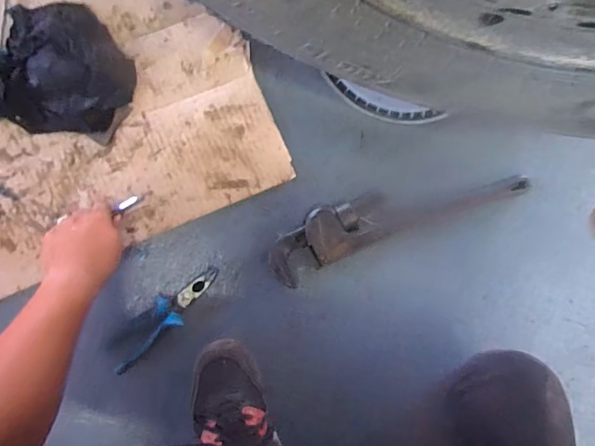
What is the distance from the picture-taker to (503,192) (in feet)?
2.407

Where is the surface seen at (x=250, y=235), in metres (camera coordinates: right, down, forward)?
(-0.073, 0.020, 0.688)

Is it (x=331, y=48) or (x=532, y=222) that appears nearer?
(x=331, y=48)

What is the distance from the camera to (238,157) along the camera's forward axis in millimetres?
673

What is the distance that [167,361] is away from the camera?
66.4cm

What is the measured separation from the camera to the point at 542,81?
0.348 meters

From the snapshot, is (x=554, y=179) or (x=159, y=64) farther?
(x=554, y=179)

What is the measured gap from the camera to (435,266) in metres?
0.722

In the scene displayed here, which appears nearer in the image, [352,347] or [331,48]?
[331,48]

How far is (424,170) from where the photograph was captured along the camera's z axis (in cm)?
71.5

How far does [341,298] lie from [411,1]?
465mm

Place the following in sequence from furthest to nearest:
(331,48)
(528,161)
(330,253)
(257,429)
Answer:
1. (528,161)
2. (330,253)
3. (257,429)
4. (331,48)

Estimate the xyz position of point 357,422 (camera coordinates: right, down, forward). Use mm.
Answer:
(93, 309, 674)

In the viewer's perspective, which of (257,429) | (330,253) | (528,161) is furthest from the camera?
(528,161)

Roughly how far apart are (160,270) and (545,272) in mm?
605

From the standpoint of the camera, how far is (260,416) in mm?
602

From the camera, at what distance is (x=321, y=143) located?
70.3cm

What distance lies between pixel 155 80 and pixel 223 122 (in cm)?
10.9

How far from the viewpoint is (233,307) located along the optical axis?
0.673 m

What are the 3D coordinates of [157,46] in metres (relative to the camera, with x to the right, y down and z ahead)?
(-0.190, -0.237, 0.608)

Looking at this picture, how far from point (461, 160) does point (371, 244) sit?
0.671 ft

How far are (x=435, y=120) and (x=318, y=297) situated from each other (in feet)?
1.073

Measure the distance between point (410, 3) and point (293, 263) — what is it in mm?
423
